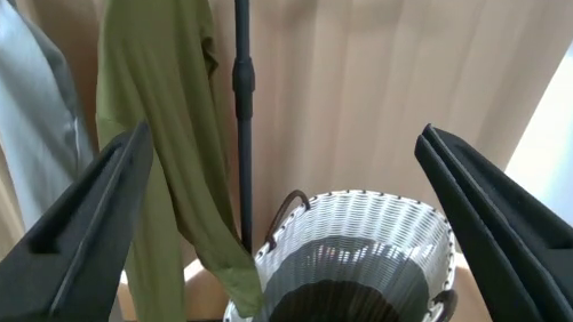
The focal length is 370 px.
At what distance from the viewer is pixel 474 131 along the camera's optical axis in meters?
1.062

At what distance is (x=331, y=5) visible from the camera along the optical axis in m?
0.817

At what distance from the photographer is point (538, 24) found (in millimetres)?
862

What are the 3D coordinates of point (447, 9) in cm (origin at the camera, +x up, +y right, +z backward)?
(33.8, 35.7, -84.1)

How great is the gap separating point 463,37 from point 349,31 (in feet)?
0.890

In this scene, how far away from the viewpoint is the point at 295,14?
811mm

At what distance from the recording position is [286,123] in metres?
0.974

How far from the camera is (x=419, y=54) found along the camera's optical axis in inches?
35.64

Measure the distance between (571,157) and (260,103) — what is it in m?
0.742

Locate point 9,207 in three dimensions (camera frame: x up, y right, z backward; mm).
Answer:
(-126, -749, -943)

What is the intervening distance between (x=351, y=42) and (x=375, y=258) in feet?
1.794

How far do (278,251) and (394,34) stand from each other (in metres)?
0.559

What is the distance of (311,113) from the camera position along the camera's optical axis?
97.0cm

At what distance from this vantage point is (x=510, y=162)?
1081 millimetres

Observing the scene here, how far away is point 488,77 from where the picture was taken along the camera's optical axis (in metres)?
0.950

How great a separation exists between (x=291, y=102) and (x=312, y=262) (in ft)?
1.354

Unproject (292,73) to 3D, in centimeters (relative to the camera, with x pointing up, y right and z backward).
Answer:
(21.1, 1.3, -89.6)

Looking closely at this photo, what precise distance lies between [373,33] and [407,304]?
664mm
